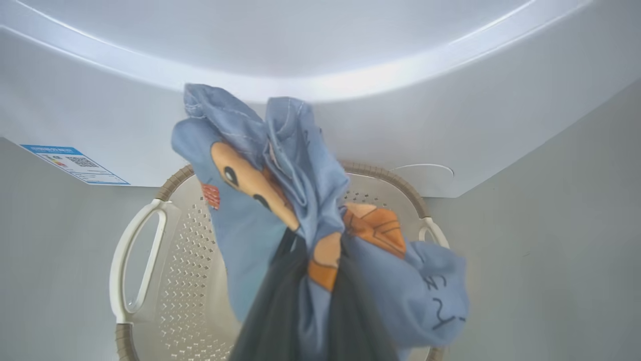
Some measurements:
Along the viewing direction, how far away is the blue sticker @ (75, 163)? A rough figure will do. approximately 28 cm
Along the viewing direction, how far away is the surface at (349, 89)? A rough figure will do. approximately 18 cm
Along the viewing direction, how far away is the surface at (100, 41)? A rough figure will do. approximately 15 cm
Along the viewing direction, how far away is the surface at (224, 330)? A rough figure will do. approximately 29 cm
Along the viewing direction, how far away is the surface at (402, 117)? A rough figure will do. approximately 20 cm
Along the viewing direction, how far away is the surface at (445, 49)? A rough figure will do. approximately 15 cm
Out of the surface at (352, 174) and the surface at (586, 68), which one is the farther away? the surface at (352, 174)
